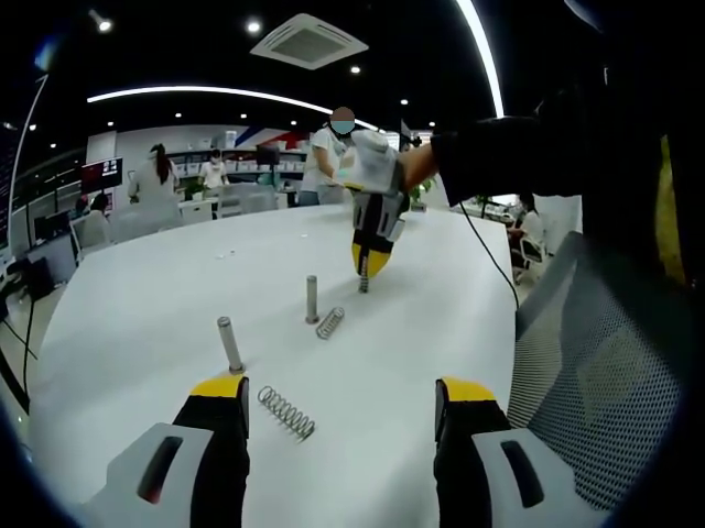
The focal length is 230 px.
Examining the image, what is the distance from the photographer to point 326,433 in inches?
5.62

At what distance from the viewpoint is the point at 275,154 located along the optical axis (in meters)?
3.651

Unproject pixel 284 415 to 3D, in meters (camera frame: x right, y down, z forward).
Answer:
(-0.050, 0.113, 0.155)

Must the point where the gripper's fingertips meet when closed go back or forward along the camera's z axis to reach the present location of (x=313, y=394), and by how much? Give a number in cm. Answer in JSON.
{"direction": "forward", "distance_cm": 6.3}

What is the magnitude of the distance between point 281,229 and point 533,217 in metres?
3.284

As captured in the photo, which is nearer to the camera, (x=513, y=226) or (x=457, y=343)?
(x=457, y=343)

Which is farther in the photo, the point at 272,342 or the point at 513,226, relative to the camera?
the point at 513,226

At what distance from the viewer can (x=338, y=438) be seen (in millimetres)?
140

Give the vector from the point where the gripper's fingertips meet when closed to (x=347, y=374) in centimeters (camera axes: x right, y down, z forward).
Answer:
(-0.4, 3.7, 8.9)

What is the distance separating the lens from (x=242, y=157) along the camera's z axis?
4.669 m

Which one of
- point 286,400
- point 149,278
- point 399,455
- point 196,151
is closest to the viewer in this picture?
point 399,455

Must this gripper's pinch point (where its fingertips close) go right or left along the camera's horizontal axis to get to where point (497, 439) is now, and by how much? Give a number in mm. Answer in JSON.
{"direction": "right", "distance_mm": 45}

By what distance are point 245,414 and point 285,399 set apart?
0.096m

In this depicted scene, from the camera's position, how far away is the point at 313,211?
4.084 feet

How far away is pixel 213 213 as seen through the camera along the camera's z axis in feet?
8.434

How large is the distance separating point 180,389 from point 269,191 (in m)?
2.755

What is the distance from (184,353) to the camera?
0.650 feet

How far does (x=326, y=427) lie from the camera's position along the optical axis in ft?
0.486

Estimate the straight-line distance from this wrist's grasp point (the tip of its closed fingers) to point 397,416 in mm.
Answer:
80

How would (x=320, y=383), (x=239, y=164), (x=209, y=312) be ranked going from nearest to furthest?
(x=320, y=383) < (x=209, y=312) < (x=239, y=164)

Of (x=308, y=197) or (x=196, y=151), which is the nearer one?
(x=308, y=197)

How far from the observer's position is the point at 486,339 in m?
0.252

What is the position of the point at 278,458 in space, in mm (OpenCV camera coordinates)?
(-48, 128, 118)

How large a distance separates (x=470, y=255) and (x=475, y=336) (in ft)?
1.379

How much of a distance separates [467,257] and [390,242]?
379 millimetres

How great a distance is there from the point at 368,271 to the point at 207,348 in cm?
23.9

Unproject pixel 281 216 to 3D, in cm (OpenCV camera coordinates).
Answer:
(-33.0, -28.0, 109.3)
